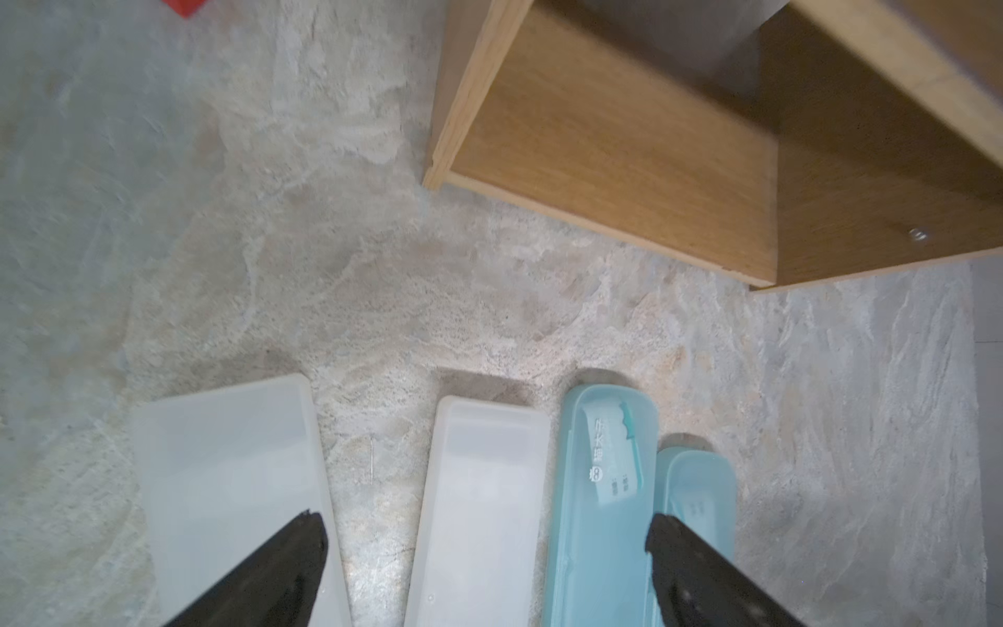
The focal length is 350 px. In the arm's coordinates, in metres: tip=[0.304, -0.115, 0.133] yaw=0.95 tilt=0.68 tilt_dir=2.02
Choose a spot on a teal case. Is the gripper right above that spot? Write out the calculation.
Teal case: at (597, 558)
Where the gripper would land: (412, 441)
Error right in the image ≈ 0.121 m
Error up in the image ≈ -0.076 m
Image right, in the arm's axes = (cos(yaw), sin(yaw)) = (cos(0.95), sin(0.95)) = (0.582, 0.813)
Image up, in the arm's axes = (-sin(yaw), cos(yaw)) = (-0.813, 0.582)
Move = error right * image right + error up * image up = 0.121 * (0.582, 0.813) + (-0.076) * (-0.813, 0.582) = (0.132, 0.054) m
Target = tip + move = (0.304, -0.115) + (0.132, 0.054) = (0.436, -0.061) m
Length of the move = sqrt(0.132^2 + 0.054^2) = 0.143 m
Lined up (within 0.02 m)? 0.143 >= 0.02, so no
